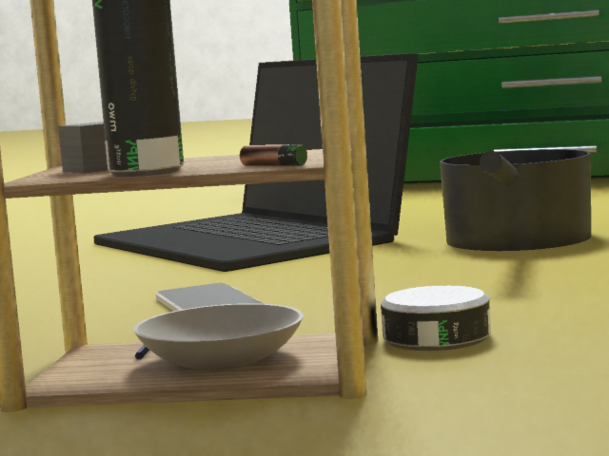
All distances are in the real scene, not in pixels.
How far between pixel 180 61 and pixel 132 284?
11.289 feet

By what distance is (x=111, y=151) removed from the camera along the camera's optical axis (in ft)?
2.83

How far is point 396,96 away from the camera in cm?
150.6

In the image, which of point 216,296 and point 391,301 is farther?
point 216,296

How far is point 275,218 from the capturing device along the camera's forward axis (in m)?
1.70

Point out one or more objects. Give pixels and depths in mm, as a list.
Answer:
- battery (273,155): 857 mm
- bowl (219,328): 984 mm

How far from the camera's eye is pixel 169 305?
3.873 ft

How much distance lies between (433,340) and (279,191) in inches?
30.58

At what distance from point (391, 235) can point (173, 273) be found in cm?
27.1

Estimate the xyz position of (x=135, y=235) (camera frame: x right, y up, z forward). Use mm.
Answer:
(-218, -9, 1627)

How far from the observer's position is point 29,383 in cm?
91.1

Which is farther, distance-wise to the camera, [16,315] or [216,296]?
[216,296]

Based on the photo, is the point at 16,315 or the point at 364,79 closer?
the point at 16,315

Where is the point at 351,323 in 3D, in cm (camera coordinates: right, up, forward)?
(3.1, -6.3, 83.3)

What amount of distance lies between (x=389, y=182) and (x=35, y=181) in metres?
0.69

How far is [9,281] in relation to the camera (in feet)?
2.82

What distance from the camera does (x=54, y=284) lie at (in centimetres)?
136.9

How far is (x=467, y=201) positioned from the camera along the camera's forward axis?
4.564 ft
